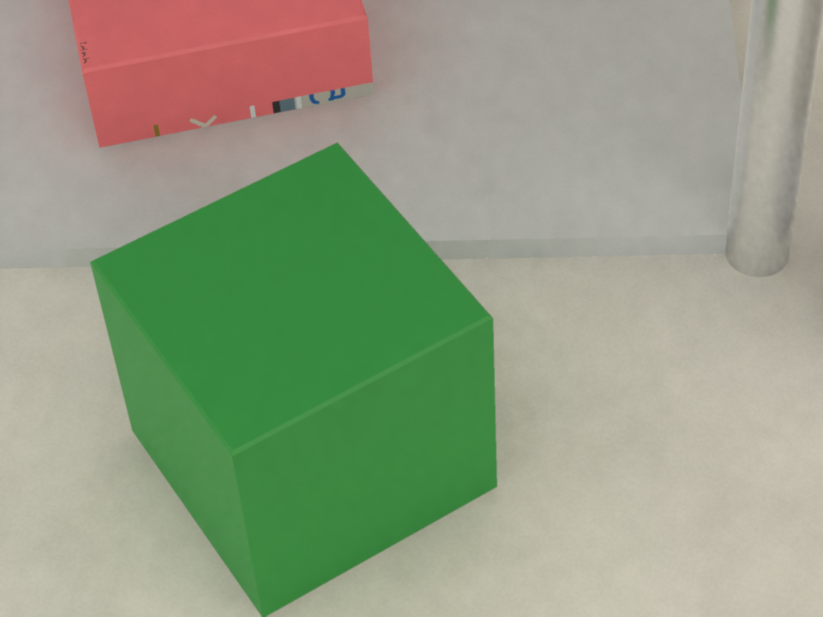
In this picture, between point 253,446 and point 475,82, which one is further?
point 475,82

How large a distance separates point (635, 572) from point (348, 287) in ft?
0.306

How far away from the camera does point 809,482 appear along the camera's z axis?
0.476m

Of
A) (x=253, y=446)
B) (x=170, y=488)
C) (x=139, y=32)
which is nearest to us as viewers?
(x=253, y=446)

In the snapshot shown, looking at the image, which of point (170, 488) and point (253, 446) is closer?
point (253, 446)

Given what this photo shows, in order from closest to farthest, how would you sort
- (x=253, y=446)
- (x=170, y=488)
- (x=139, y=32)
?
(x=253, y=446) → (x=170, y=488) → (x=139, y=32)

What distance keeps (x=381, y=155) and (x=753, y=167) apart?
0.338ft

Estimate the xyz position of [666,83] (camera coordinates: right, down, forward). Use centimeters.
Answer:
(6.8, -6.0, 55.2)

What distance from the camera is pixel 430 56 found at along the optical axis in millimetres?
563

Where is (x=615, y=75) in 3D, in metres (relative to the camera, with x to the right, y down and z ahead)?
(0.055, -0.063, 0.555)

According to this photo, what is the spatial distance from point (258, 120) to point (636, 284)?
11.2 centimetres

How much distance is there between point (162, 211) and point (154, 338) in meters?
0.105

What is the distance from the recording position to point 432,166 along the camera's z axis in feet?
1.759

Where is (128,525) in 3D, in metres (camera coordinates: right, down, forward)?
(-0.065, 0.050, 0.477)

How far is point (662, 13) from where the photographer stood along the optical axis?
57.0cm

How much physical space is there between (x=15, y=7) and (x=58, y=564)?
0.185 metres

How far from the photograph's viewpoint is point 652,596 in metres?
0.458

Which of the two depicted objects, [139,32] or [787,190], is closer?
[787,190]

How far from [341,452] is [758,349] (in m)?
0.122

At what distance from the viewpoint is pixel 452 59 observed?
562mm

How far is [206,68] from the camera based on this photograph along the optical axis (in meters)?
0.533

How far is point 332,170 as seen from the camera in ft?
1.508

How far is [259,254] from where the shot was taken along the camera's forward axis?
44.5 cm
